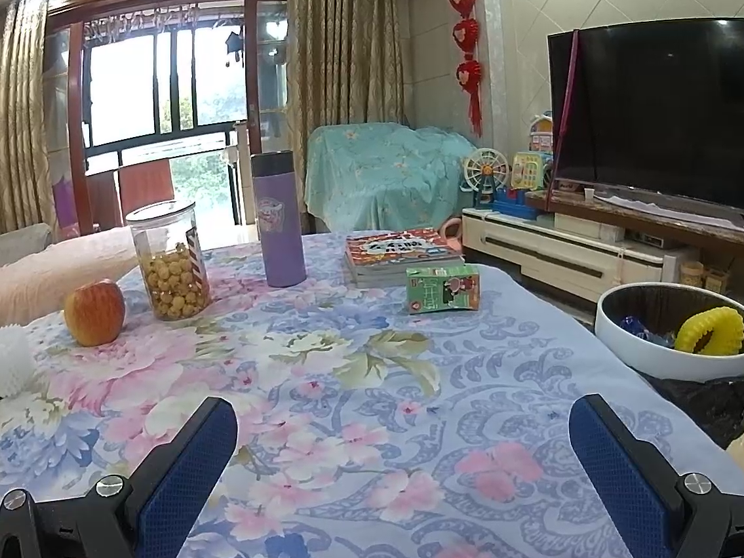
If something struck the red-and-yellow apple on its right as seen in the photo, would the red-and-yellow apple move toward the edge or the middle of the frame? The edge
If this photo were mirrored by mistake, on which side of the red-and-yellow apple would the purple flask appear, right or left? Left
